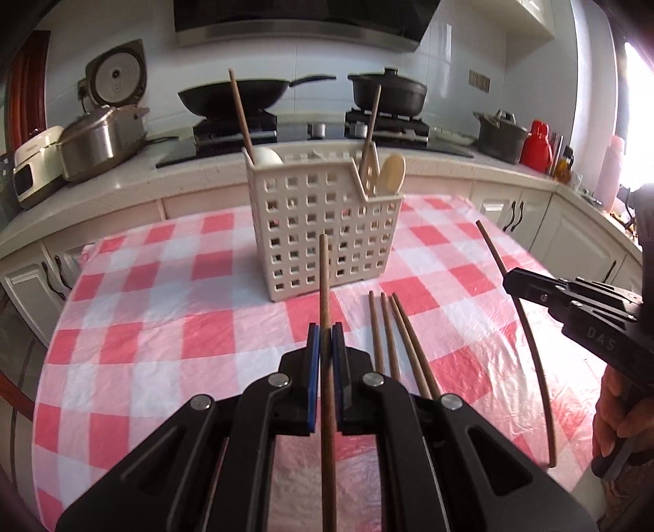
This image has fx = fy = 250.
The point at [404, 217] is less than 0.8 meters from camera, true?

yes

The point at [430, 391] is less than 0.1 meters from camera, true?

no

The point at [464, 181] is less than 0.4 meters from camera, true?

no

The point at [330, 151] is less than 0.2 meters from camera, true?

no

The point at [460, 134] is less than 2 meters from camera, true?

yes

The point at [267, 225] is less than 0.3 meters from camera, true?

yes

